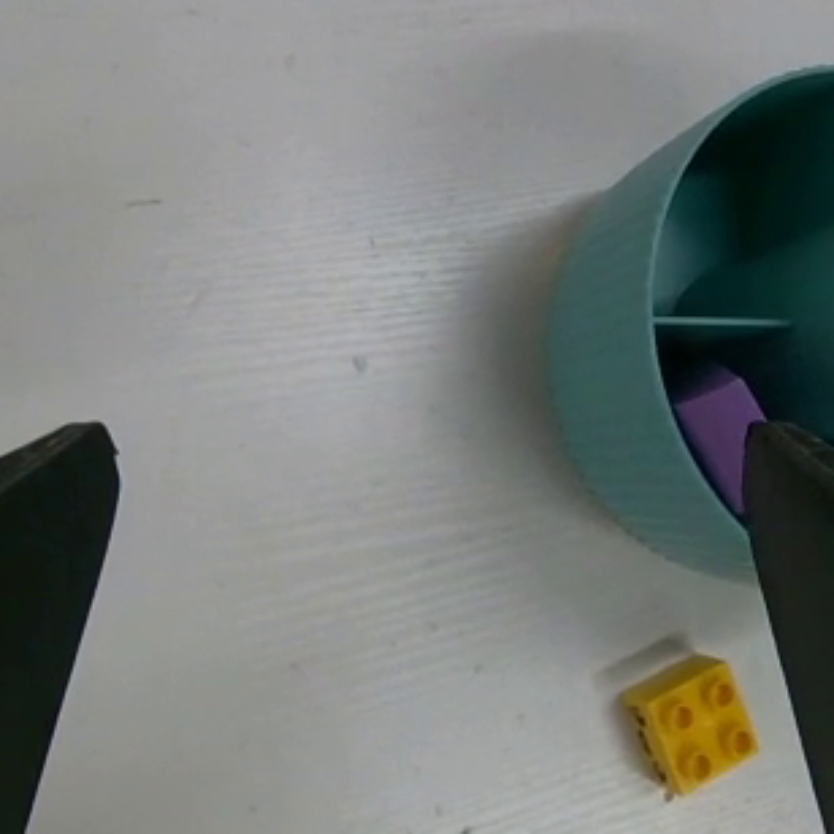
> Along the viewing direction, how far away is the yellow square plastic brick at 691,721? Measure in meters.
0.330
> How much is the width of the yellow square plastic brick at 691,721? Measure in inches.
1.3
